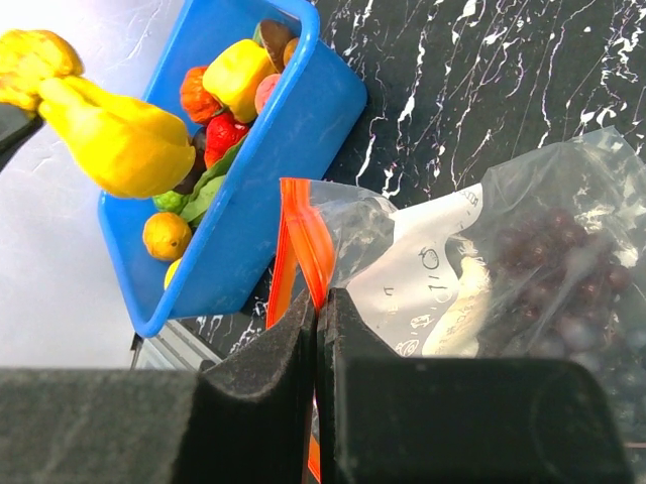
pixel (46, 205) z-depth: 64 cm
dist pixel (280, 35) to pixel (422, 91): 20 cm
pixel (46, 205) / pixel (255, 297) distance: 34 cm
